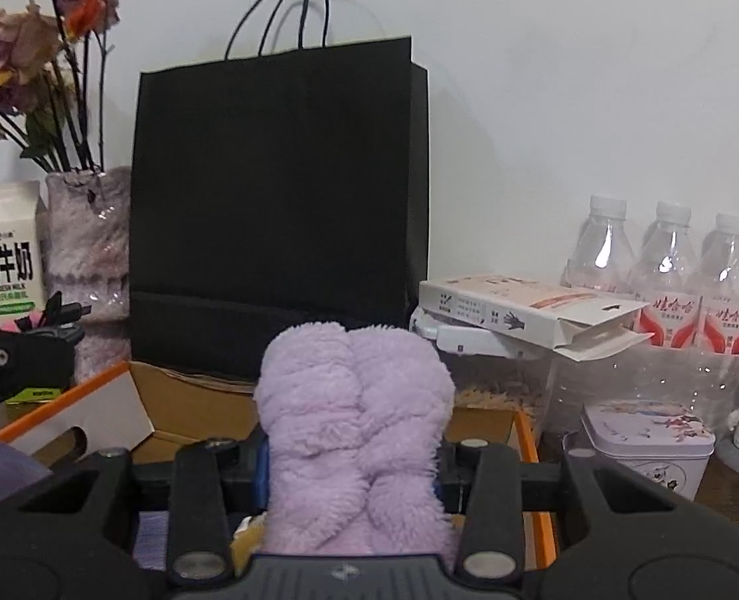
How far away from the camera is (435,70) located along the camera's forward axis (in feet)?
1.378

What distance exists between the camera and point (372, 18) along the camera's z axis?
1.383ft

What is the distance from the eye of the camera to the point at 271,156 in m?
0.358

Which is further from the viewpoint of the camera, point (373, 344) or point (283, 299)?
point (283, 299)

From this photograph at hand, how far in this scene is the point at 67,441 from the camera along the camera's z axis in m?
0.308

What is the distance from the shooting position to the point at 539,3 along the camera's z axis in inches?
14.92

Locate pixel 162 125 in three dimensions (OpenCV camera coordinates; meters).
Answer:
(-0.177, -0.151, 0.380)

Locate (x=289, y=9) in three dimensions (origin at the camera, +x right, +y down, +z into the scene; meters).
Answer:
(-0.078, -0.297, 0.437)

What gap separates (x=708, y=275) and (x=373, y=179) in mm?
311

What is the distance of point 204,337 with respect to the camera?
1.320 feet

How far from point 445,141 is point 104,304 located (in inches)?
13.99

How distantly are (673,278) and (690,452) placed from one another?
0.517 ft

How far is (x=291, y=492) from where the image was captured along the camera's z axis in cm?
9.5

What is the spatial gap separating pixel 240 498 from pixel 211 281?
12.82 inches

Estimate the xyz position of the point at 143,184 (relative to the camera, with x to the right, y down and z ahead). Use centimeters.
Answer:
(-19.8, -10.2, 39.5)

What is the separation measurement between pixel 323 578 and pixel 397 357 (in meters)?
0.076

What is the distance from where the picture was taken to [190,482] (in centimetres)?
7.8

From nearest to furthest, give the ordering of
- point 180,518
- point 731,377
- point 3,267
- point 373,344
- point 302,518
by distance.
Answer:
point 180,518, point 302,518, point 373,344, point 731,377, point 3,267

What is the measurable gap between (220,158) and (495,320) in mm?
244

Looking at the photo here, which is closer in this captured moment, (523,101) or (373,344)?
(373,344)

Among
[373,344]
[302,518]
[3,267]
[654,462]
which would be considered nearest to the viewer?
[302,518]

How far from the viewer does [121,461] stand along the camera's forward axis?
0.268 ft

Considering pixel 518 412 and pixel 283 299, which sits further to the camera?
pixel 283 299
